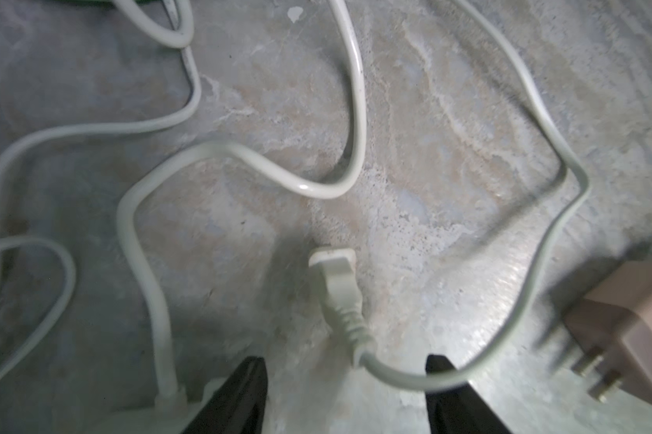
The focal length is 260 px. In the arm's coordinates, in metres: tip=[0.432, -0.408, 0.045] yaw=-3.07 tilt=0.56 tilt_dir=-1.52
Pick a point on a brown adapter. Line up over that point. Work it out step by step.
Brown adapter: at (644, 325)
Spot straight below the gripper: (345, 335)
Error right in the image ≈ 0.125 m
Error up in the image ≈ 0.009 m
Image right, in the arm's axes = (cos(yaw), sin(yaw)) = (cos(-3.07), sin(-3.07)) = (-0.997, -0.072)
Image up, in the arm's axes = (-sin(yaw), cos(yaw)) = (0.072, -0.997)
Move = error right × image right + error up × image up = 0.125 × (-0.997, -0.072) + 0.009 × (0.072, -0.997) = (-0.124, -0.018) m
Target = tip + move = (0.432, -0.408) + (-0.124, -0.018) = (0.308, -0.426) m
Distance to move = √((-0.124)² + (-0.018)²) = 0.125 m
Lined up before moving (within 0.02 m)? 0.125 ≥ 0.02, so no
